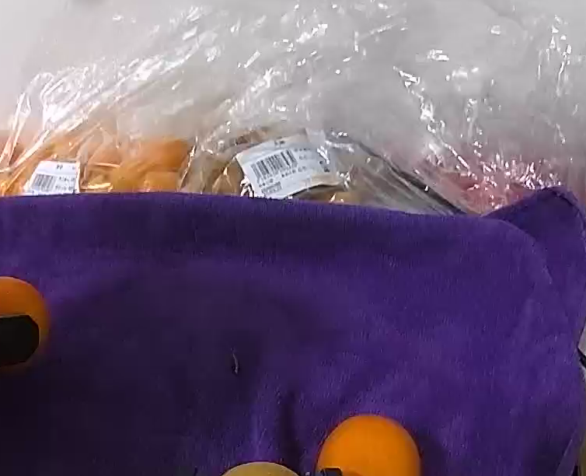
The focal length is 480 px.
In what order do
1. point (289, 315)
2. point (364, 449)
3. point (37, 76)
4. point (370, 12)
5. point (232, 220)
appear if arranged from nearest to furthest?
point (364, 449) → point (289, 315) → point (232, 220) → point (370, 12) → point (37, 76)

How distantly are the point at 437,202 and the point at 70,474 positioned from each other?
208mm

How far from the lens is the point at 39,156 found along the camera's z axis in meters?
0.317

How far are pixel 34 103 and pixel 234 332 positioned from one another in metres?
0.262

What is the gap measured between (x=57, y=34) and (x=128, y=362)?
272 millimetres

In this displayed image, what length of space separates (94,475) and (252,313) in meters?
0.097

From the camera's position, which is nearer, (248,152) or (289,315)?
(289,315)

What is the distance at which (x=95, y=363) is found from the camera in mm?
187

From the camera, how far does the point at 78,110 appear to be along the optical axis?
1.046 feet

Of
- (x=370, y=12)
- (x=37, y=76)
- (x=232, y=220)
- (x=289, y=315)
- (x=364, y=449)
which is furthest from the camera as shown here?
(x=37, y=76)

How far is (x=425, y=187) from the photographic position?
0.799ft

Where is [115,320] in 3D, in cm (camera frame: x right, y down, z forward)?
(-8.3, 3.6, 21.0)

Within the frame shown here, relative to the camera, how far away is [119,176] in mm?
278

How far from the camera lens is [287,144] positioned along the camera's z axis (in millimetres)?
270

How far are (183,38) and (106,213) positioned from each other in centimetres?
14.6

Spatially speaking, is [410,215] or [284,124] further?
[284,124]

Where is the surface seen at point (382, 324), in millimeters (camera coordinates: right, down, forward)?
(38, 36, 199)

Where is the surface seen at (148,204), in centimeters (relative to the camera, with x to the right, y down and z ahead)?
(-7.4, -1.9, 24.0)

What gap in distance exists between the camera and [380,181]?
243 millimetres

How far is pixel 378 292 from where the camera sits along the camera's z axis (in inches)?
8.33

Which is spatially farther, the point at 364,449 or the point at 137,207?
the point at 137,207

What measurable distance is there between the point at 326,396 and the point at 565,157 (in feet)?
0.548

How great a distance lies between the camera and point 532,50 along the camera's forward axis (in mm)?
202
